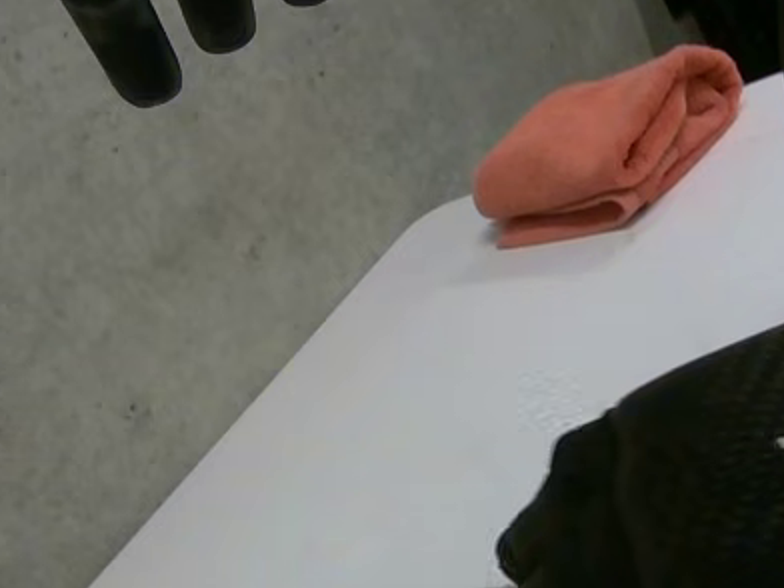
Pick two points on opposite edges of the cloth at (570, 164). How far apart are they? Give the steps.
Actual span ~ 23.5 cm
Edge pixels: (474, 198), (736, 106)
Span in pixels = sqrt((736 - 474)**2 + (198 - 106)**2) = 278 px
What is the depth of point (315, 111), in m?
0.905
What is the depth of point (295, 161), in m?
0.869
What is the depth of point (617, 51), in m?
1.522
